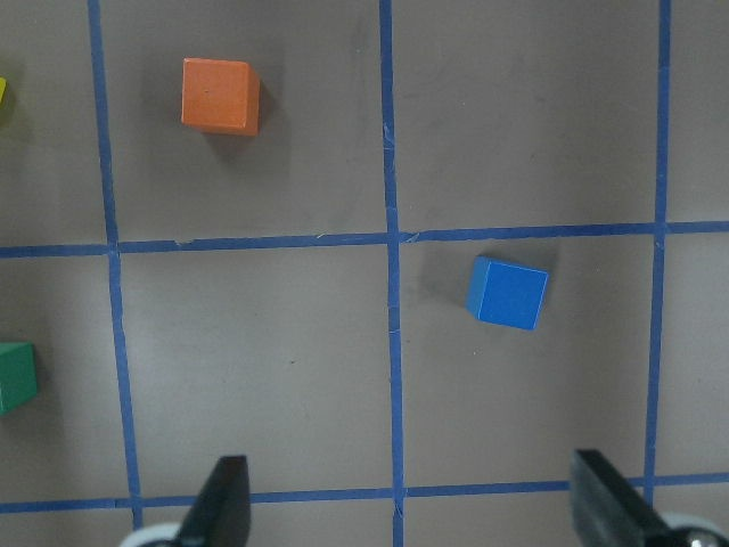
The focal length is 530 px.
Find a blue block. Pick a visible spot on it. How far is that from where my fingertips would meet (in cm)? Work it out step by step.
Where the fingertips would meet: at (405, 464), depth ≈ 16.0 cm
Blue block: at (507, 291), depth ≈ 42.3 cm
Forward = object depth − fingertip depth = 42.3 − 16.0 = 26.3 cm
Right of the fingertips ≈ 10.0 cm
Down from the fingertips ≈ -4.4 cm
Total distance = √(forward² + right² + down²) = √(26.3² + 10.0² + (-4.4)²) = 28.5 cm
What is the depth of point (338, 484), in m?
0.49
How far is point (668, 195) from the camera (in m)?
0.47
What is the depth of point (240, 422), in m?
0.48
